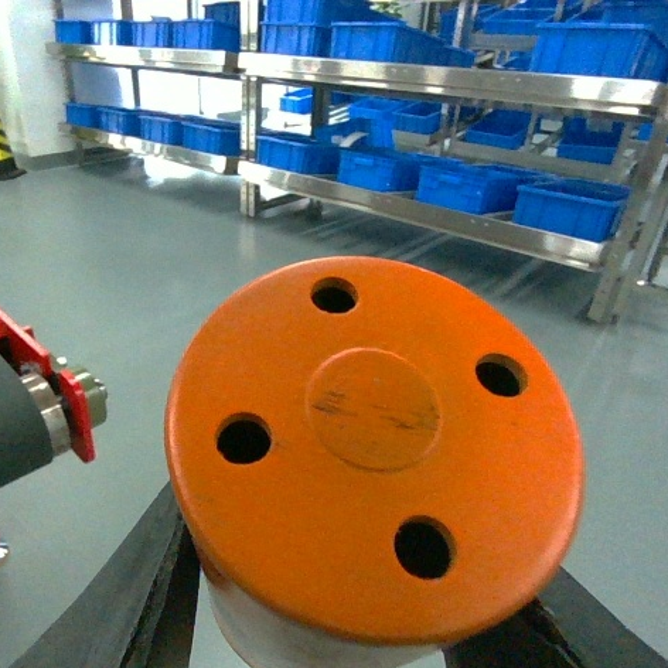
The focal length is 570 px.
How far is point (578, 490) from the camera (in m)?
0.06
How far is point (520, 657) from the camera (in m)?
0.07
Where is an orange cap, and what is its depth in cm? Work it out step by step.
Location: (374, 443)
Opposite edges: (173, 383), (578, 519)
Apparent size = √((578 − 173)² + (519 − 383)²) = 427 px
Real size ≈ 4.9 cm
Distance from the camera = focal length × real size ÷ apparent size = 570 × 4.9 ÷ 427 = 6.5 cm
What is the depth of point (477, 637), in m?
0.07
